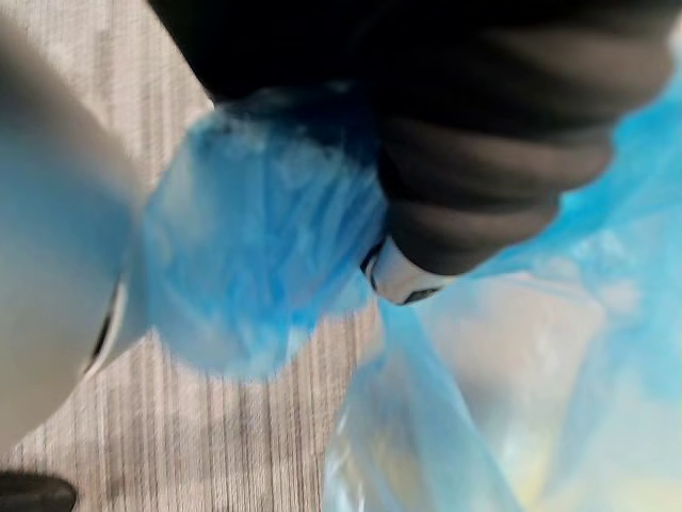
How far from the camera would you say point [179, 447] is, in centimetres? It's roughly 49.9 cm from the lens.
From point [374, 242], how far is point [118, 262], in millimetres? My estimate is 68 mm.
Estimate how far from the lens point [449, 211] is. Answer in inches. Close to 2.5 in.
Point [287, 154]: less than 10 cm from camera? yes
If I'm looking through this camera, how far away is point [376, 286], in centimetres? I'd estimate 10.0 cm.
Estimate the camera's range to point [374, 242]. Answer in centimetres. The camera is 8.9 cm from point [374, 242].
